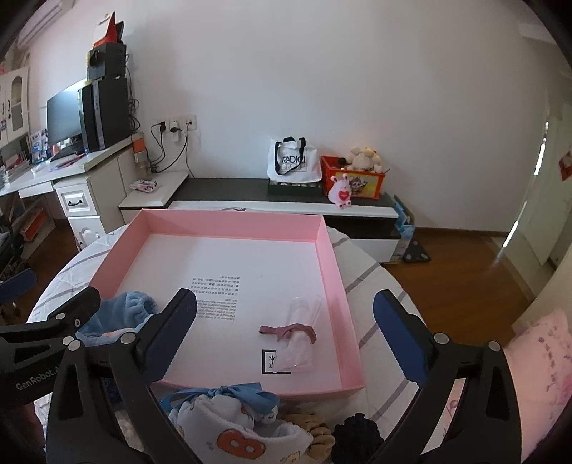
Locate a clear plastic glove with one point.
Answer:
[298, 335]

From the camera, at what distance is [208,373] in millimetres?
153

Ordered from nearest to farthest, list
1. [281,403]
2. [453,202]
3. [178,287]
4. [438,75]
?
[281,403]
[178,287]
[438,75]
[453,202]

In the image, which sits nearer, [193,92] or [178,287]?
[178,287]

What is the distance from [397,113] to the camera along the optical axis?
3.355 ft

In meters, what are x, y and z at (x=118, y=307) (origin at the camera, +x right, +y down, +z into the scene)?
(-0.169, 0.079, 0.170)

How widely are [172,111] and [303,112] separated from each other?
2.320 ft

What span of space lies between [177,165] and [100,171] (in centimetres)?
50.1

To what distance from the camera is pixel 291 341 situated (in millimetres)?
160

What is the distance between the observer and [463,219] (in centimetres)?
150.3

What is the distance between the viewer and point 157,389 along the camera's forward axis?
123mm

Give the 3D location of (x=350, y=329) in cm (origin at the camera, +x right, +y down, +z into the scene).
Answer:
(5.6, 8.2, 16.4)

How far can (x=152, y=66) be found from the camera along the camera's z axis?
780mm

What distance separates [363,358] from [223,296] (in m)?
0.157

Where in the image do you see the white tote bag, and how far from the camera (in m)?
(293, 162), 1.052 m

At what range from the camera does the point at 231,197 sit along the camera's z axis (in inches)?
40.41

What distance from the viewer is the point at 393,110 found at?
1.013 meters

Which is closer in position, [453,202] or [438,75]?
[438,75]

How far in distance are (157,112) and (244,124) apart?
19.96 inches
